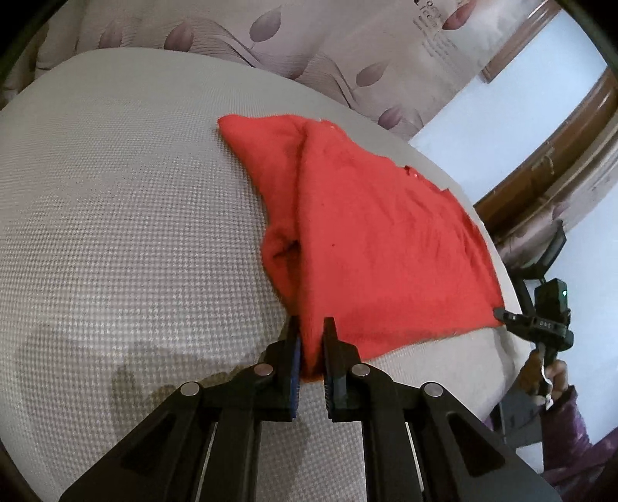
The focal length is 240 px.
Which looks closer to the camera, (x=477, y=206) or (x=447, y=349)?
(x=447, y=349)

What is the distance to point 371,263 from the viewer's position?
0.551 ft

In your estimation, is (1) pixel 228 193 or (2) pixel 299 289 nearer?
(2) pixel 299 289

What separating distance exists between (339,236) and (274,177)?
6.2 cm

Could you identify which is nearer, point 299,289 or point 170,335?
point 170,335

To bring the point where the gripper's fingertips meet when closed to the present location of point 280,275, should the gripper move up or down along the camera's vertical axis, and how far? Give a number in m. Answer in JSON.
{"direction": "up", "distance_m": 0.026}

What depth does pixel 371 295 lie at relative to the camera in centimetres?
15.5

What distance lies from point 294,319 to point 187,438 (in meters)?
0.080

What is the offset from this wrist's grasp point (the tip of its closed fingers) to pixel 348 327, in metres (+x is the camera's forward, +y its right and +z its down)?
(0.006, 0.024, 0.005)

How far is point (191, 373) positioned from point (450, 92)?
2.316 ft

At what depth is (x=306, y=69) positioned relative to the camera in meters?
0.359

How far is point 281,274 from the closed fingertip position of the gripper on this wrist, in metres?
0.032

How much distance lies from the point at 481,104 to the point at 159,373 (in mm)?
830

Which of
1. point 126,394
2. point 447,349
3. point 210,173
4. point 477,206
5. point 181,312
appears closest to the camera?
point 126,394

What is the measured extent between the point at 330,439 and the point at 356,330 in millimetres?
69

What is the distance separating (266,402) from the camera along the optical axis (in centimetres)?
6.6

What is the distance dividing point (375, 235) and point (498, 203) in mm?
1118

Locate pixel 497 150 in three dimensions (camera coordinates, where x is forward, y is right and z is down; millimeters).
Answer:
(581, 674, -397)

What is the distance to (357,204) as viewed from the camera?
19.0cm

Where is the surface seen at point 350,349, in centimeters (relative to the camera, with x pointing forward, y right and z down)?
(9.5, 1.7, 3.7)

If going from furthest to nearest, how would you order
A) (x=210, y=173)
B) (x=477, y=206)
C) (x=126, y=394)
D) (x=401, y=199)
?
1. (x=477, y=206)
2. (x=401, y=199)
3. (x=210, y=173)
4. (x=126, y=394)

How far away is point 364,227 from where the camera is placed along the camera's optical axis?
0.594 feet

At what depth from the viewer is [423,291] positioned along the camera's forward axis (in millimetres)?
197

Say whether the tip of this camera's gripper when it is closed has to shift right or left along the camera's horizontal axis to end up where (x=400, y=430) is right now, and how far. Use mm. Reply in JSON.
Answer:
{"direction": "right", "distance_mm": 25}

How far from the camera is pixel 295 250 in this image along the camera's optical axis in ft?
0.471

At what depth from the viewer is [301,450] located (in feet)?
0.317

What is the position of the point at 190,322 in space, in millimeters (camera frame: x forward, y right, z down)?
(105, -60, 31)
